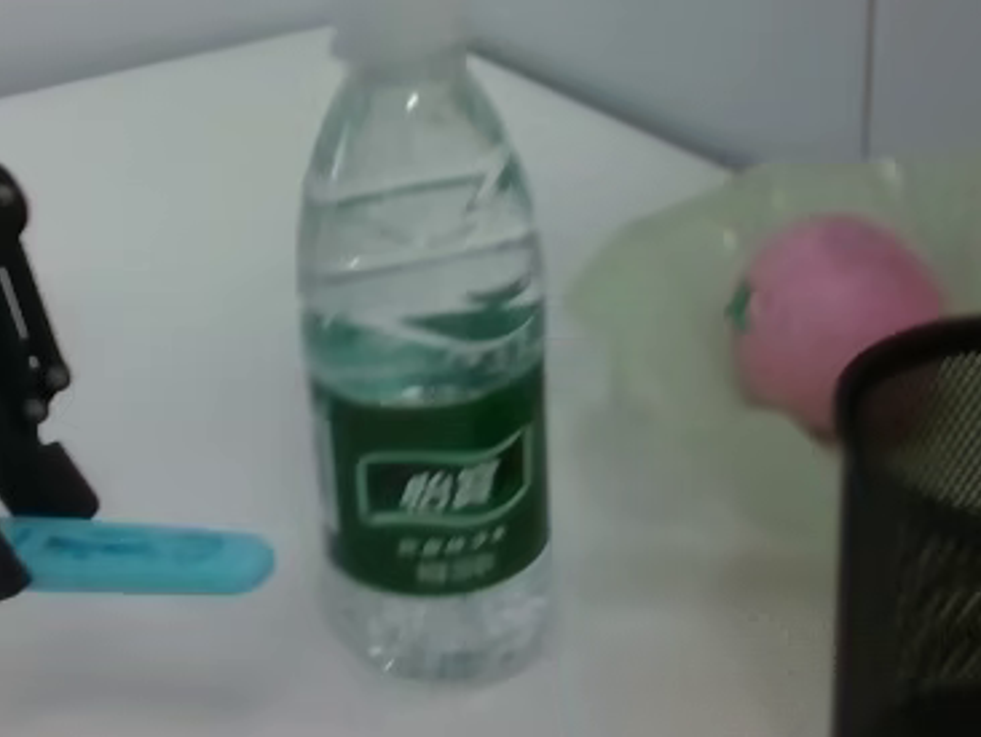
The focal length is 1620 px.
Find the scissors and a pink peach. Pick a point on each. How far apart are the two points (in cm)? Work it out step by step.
Scissors: at (127, 564), depth ≈ 35.9 cm
Pink peach: at (829, 317), depth ≈ 47.5 cm
Difference across the image ≈ 19.2 cm
Depth difference = 47.5 - 35.9 = 11.6 cm
Straight-line distance = √(difference across the image² + depth difference²) = √(19.2² + 11.6²) = 22.4 cm
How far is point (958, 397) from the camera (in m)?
0.347
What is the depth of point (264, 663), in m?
0.421
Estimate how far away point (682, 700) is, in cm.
39.7
